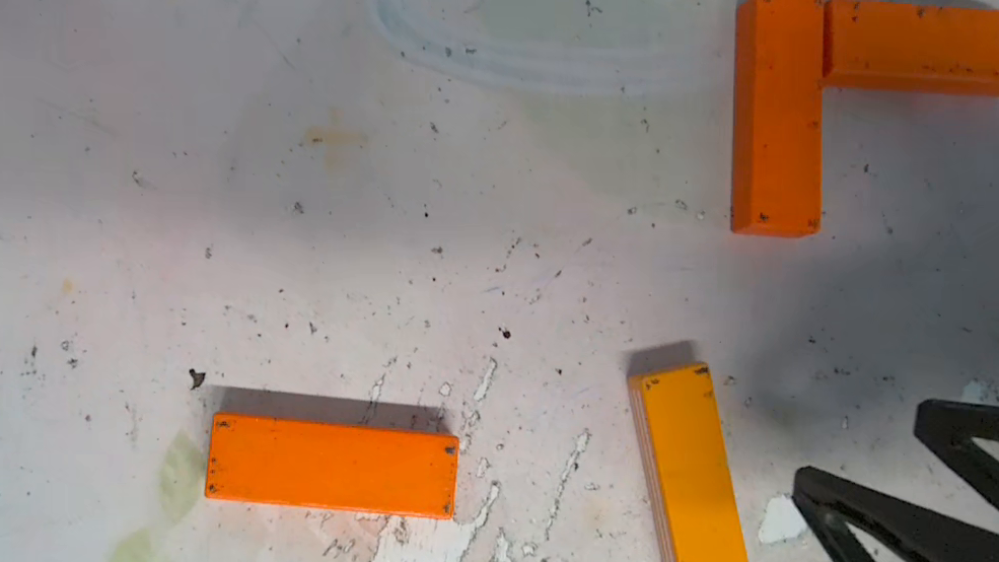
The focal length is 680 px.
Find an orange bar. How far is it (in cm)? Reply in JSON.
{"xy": [780, 19], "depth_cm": 27.0}
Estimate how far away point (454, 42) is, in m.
0.271
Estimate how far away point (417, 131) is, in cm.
26.8
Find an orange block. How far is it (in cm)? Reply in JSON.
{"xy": [293, 464], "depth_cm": 24.4}
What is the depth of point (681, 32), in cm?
28.0
